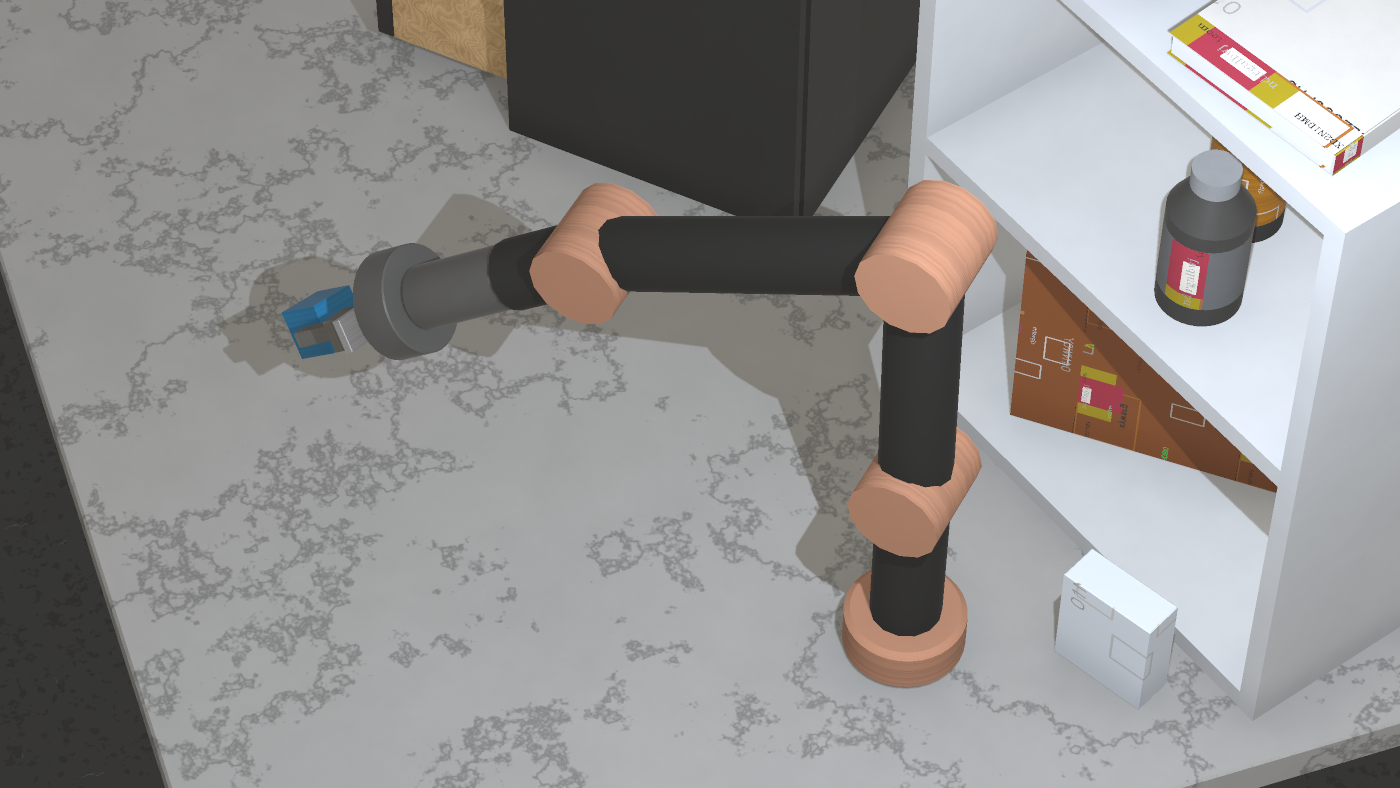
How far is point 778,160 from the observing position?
273.3 centimetres

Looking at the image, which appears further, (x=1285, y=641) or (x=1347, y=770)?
(x=1347, y=770)

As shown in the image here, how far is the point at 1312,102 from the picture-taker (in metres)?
2.214

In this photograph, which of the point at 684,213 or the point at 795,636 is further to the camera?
the point at 684,213

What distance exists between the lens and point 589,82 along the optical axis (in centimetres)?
276.9

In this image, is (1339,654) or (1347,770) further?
(1347,770)

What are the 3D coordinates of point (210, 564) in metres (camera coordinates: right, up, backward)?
(-0.317, -0.110, -2.597)

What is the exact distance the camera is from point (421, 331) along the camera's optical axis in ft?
8.391

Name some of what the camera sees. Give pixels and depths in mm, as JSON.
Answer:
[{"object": "box", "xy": [1115, 628], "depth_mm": 2489}]

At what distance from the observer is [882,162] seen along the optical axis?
2830 millimetres

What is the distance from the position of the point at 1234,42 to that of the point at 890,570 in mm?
423

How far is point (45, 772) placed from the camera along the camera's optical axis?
3261 millimetres

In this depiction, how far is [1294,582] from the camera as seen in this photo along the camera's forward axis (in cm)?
242.5

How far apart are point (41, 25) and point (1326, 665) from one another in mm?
1049

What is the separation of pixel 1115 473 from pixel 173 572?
2.026 feet

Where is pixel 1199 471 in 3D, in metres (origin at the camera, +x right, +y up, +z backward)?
(0.328, -0.051, -2.632)

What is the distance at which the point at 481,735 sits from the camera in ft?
8.238

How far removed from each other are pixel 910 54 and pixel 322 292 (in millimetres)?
503
